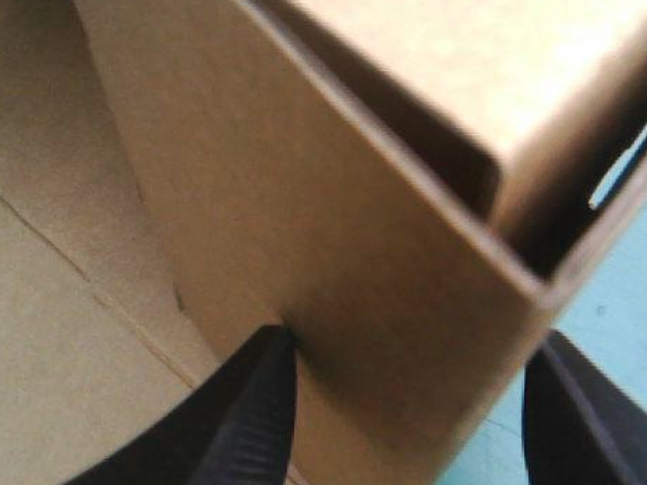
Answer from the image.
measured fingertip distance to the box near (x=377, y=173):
6.6 centimeters.
